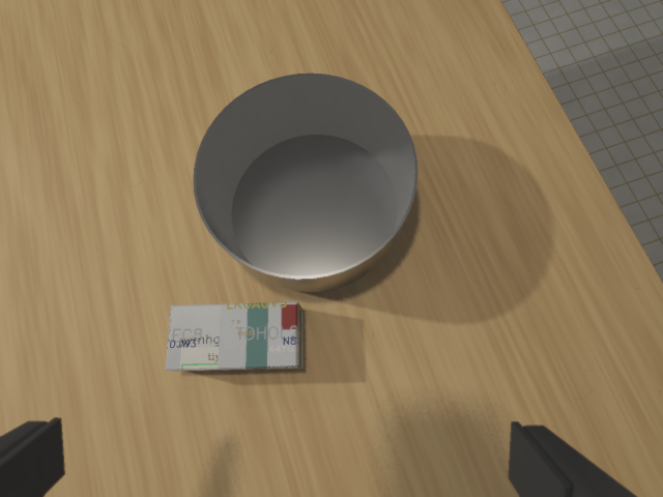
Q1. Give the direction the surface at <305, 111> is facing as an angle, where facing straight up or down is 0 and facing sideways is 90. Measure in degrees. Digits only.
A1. 86

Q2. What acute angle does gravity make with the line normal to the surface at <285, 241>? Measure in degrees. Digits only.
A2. 0

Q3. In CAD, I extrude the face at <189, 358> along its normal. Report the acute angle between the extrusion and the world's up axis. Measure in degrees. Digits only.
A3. 0

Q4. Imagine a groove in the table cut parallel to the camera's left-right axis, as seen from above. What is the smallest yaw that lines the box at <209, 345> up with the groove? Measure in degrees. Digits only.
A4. 1

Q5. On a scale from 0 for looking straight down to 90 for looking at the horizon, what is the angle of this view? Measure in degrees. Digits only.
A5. 16

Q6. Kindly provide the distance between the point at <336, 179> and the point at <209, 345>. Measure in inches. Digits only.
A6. 4.8

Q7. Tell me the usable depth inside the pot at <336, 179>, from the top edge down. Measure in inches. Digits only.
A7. 2.1

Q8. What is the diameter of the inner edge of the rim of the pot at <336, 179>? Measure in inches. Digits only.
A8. 4.2

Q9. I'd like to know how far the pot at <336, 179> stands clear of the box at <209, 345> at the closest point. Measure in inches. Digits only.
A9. 0.3

